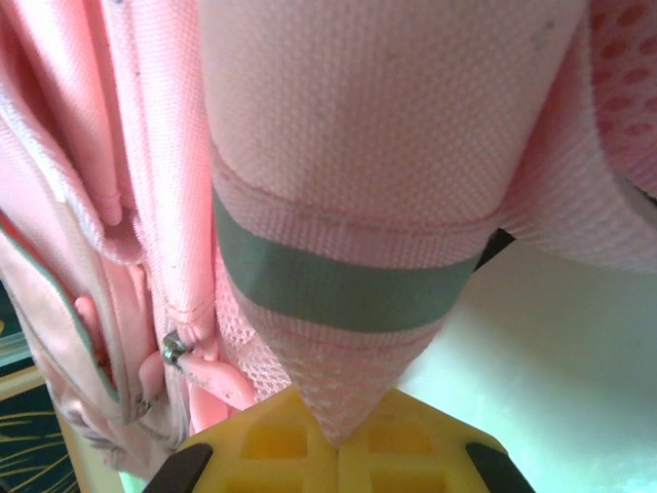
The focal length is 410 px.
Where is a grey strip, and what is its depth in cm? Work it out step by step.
Pixel: (295, 282)
Edge pixels: (221, 247), (453, 302)
Size in the image = sqrt((453 - 221)**2 + (302 - 247)**2) = 238 px
True size ~ 3.5 cm
Depth = focal length * true size / size in the image = 410 * 3.5 / 238 = 6.0 cm
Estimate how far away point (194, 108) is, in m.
0.075
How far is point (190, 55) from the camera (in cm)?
6.9
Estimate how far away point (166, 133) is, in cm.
7.7
